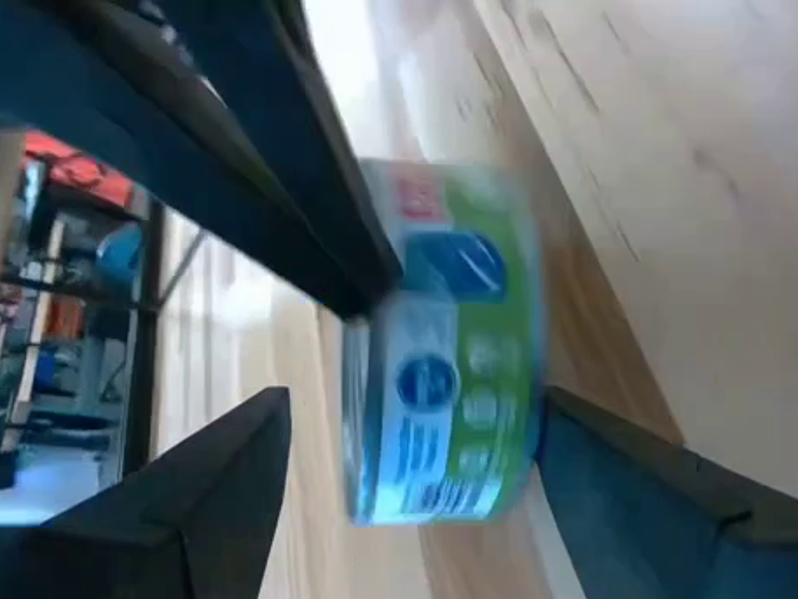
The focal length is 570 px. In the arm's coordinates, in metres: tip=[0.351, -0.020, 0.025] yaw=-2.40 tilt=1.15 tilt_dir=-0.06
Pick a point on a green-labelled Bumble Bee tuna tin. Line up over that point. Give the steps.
Green-labelled Bumble Bee tuna tin: at (444, 353)
Spot straight below the gripper: (417, 414)
Gap right in the image ≈ 0.017 m
Gap up in the image ≈ 0.006 m
Image right, in the arm's axes = (cos(yaw), sin(yaw)) = (cos(-2.40), sin(-2.40)) = (-0.737, -0.675)
Image up, in the arm's axes = (-sin(yaw), cos(yaw)) = (0.675, -0.737)
Move = gap right × image right + gap up × image up = 0.017 × (-0.737, -0.675) + 0.006 × (0.675, -0.737) = (-0.008, -0.016) m
New position = tip + move = (0.351, -0.020) + (-0.008, -0.016) = (0.343, -0.036) m
Distance to move = √((-0.008)² + (-0.016)²) = 0.018 m
Lined up before moving (within 0.02 m)? 0.018 < 0.02, so yes
